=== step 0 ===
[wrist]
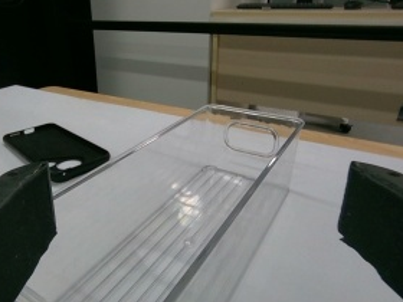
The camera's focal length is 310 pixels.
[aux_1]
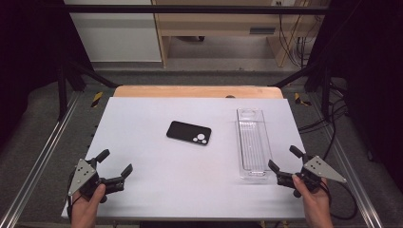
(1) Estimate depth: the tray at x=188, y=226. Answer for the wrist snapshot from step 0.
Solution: 10.2 inches
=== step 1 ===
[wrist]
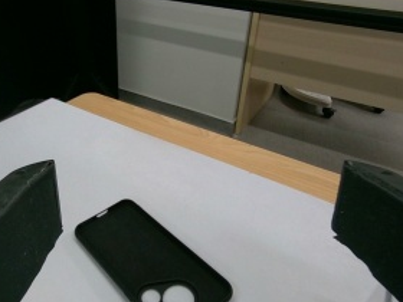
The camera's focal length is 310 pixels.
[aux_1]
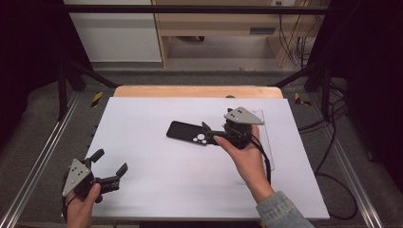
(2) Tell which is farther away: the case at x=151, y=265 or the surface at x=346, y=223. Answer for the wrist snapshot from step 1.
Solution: The case at x=151, y=265
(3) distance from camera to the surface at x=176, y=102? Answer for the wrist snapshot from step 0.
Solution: 68.2 inches
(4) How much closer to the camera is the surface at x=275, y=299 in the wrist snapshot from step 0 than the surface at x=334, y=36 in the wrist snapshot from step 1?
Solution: 42.5 inches
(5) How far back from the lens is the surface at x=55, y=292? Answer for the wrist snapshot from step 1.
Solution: 10.8 inches
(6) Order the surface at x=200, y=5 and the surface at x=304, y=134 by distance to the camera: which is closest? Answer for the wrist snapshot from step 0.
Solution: The surface at x=304, y=134
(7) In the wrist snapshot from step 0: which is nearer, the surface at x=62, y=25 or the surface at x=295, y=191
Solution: The surface at x=295, y=191
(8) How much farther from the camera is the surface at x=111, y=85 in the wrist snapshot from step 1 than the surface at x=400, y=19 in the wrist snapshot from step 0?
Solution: 16.7 inches
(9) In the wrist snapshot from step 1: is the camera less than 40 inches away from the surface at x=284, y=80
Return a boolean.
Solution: False
